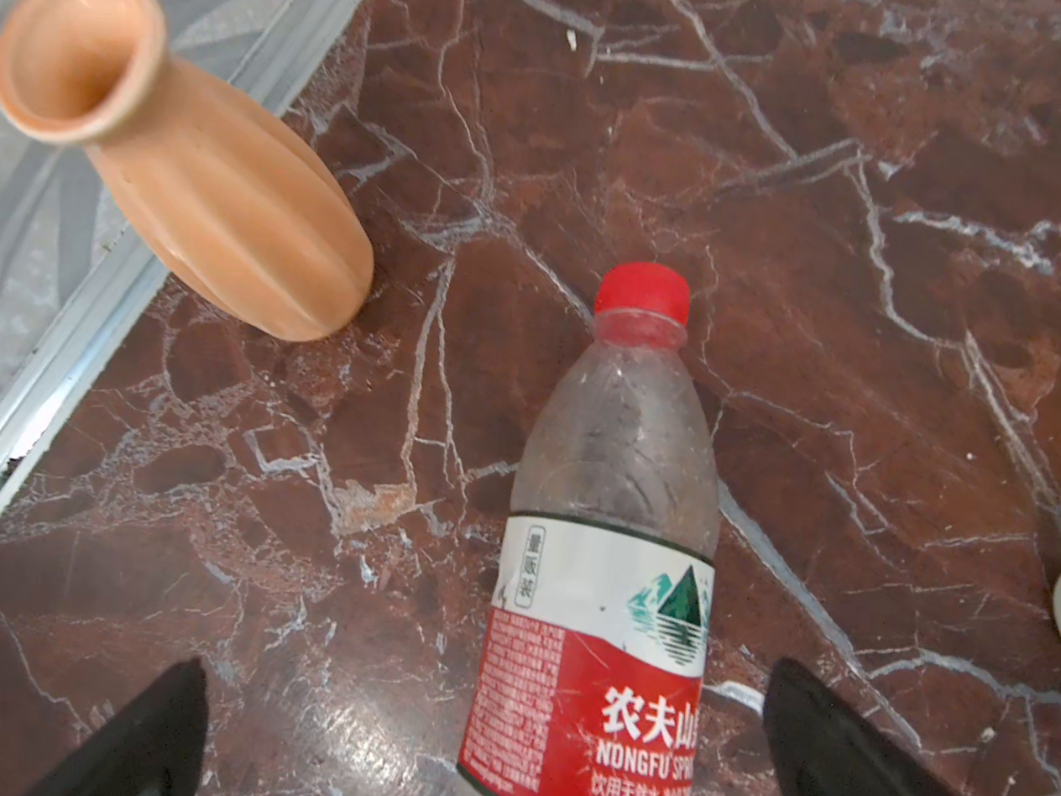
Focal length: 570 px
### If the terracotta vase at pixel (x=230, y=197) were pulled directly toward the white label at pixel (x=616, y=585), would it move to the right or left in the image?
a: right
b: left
a

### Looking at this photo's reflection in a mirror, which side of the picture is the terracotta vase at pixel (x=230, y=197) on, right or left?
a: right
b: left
a

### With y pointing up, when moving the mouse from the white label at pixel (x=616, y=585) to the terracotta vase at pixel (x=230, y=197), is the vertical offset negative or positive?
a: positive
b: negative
a

